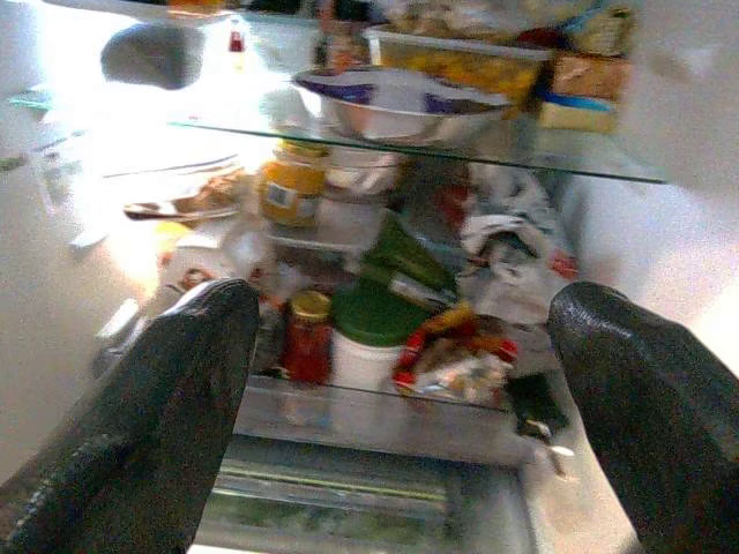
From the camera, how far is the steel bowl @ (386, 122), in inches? About 12.0 inches.
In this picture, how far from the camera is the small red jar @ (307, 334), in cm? Maybe 45.8 centimetres.
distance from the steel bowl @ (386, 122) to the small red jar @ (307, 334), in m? It's about 0.231 metres.
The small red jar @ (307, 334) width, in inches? Probably around 1.8 inches.
